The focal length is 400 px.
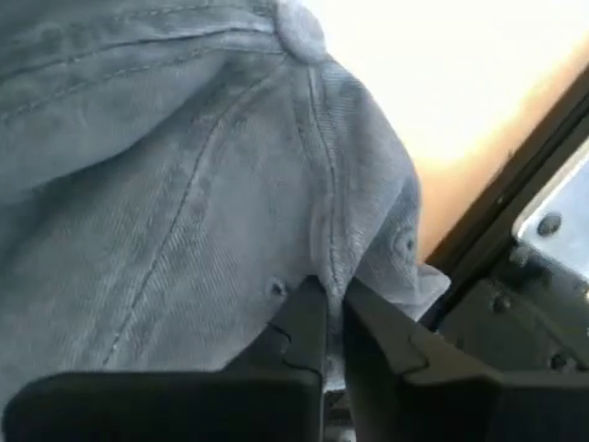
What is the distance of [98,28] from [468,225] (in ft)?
0.515

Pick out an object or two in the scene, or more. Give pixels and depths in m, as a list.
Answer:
- grey hat (140, 160): 0.119 m

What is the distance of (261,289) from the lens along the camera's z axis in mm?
126

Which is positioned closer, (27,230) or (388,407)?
(388,407)

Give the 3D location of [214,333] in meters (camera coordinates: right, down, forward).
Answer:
(-0.026, 0.037, 0.129)

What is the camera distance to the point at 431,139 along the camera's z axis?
0.152 metres

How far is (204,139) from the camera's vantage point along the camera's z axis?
0.396 ft

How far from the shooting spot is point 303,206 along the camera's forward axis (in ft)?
0.403

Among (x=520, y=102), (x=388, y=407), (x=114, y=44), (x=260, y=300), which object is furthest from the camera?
(x=520, y=102)

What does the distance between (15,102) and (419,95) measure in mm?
126

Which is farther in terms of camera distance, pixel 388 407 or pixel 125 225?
pixel 125 225

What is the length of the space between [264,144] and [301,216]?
0.025m

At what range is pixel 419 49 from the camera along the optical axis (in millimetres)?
132

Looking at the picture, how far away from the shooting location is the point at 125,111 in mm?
113

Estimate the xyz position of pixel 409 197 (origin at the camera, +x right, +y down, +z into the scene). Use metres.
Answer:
(0.034, -0.007, 0.118)

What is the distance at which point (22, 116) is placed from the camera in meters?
0.106

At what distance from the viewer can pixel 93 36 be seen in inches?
4.07

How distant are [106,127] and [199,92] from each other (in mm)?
29
